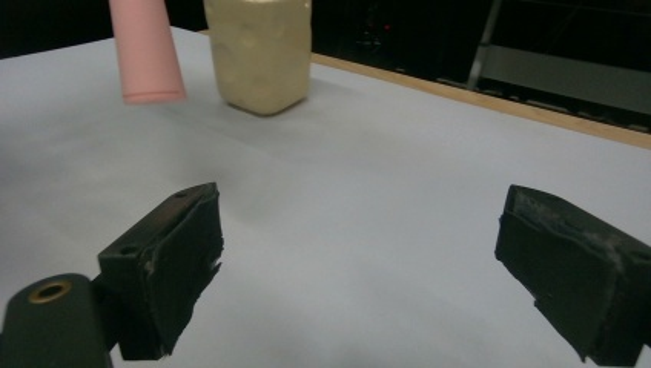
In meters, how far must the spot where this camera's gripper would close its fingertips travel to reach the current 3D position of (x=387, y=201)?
0.144

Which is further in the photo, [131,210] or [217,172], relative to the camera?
[217,172]

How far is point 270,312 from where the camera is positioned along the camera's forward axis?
177mm

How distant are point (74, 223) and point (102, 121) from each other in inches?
5.97

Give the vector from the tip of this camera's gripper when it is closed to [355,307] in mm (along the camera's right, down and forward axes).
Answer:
(8, 61, 68)

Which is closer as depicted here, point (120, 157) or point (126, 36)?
point (126, 36)

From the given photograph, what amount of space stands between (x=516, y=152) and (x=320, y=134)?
0.187 metres

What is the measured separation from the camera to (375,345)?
164 mm

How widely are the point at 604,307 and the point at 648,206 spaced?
276 millimetres

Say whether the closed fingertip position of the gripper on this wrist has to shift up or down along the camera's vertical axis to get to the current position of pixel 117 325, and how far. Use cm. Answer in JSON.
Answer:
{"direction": "down", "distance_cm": 2.1}

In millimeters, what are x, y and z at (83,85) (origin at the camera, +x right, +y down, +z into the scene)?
(-293, -120, 402)

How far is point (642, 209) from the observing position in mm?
252

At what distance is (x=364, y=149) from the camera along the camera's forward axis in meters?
0.309

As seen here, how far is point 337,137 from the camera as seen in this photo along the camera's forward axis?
324 millimetres

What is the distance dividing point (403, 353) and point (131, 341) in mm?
133

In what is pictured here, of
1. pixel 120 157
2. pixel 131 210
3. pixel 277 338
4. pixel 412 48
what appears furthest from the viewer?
pixel 412 48

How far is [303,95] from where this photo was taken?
1.228 feet

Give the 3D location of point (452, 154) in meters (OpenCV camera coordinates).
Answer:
(0.117, -0.027, 0.308)

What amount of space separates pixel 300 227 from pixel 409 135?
0.539ft

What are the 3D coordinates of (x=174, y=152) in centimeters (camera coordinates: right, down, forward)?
(-13.2, -2.7, 29.2)

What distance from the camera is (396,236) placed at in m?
0.223

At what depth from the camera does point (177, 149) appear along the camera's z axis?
0.973 ft

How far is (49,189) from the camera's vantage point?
0.247 meters

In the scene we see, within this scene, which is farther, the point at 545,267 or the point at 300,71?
the point at 300,71

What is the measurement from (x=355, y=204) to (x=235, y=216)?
0.086m

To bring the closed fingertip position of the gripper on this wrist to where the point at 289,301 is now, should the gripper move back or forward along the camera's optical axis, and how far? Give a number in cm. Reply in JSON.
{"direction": "forward", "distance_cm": 7.0}

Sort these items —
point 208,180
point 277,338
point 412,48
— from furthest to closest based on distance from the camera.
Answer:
1. point 412,48
2. point 208,180
3. point 277,338
